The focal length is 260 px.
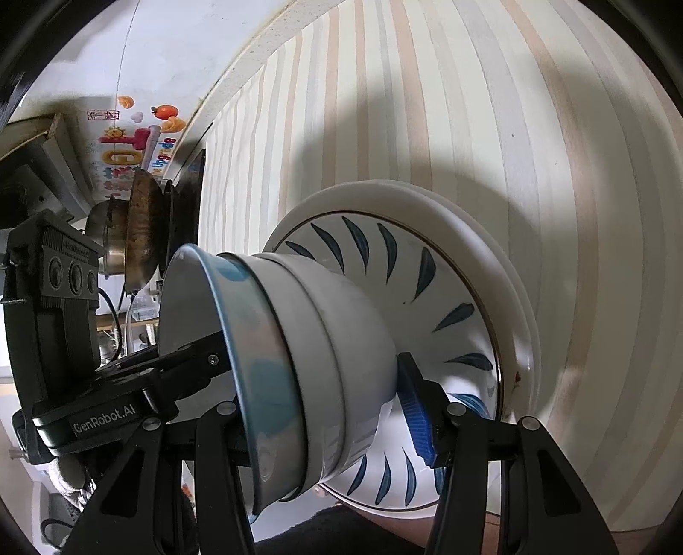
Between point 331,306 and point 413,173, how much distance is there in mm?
104

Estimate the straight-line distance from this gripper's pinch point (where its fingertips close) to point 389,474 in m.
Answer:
0.09

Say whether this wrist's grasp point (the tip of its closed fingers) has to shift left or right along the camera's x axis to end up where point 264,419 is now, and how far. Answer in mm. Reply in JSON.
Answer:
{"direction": "left", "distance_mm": 21}

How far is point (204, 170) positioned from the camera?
43.5cm

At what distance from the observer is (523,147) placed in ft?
0.31

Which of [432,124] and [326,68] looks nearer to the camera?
[432,124]

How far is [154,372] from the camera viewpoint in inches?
2.94

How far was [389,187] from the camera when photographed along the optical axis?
11.4cm

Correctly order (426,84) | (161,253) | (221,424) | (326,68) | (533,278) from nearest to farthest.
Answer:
(221,424)
(533,278)
(426,84)
(326,68)
(161,253)

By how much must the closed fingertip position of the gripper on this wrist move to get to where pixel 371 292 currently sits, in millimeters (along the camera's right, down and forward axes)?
(16, -35, 10)

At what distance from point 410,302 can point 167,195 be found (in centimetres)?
55.8

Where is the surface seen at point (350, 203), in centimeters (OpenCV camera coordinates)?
(0.5, -4.4, 12.9)

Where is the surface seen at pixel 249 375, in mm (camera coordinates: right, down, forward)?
(-23, 21, 61)

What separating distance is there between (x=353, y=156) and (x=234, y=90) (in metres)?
0.35

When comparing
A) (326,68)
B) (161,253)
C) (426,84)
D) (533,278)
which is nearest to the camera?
(533,278)

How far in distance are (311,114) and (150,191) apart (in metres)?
0.42

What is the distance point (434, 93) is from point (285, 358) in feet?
0.56

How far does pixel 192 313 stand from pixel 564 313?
0.615ft

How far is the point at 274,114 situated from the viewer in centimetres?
24.9

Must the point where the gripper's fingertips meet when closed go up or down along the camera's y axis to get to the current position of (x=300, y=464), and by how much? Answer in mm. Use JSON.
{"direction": "down", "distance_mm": 19}

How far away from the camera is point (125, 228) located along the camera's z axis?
641 mm

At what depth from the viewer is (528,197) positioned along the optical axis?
0.10m

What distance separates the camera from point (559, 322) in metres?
0.09

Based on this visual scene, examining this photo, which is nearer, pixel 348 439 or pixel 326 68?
pixel 348 439

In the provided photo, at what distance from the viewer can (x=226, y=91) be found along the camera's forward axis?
1.077ft

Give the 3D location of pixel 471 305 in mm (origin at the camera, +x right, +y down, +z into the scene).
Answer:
(52, 6, 95)

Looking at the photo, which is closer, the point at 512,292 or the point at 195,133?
the point at 512,292
